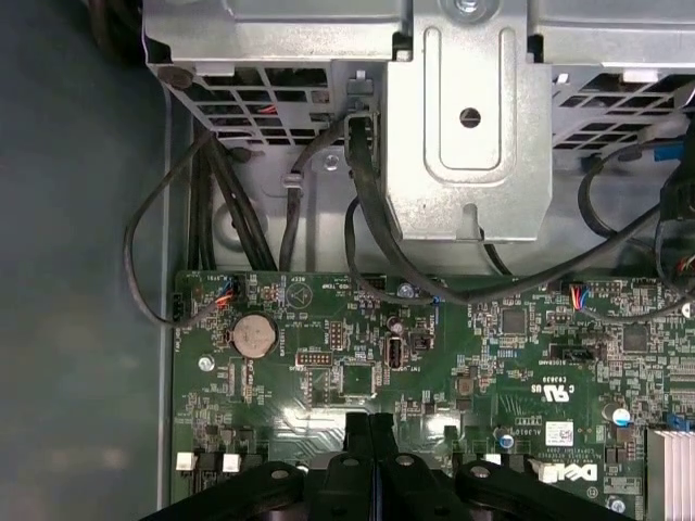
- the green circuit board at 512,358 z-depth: 20.4 cm
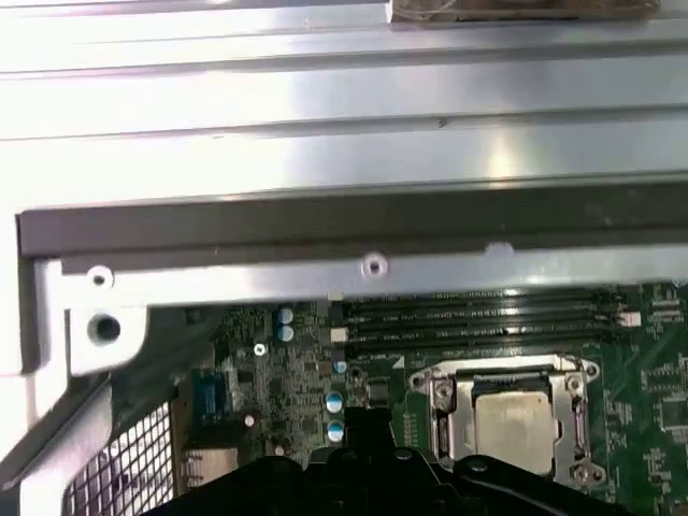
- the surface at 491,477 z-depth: 10.2 cm
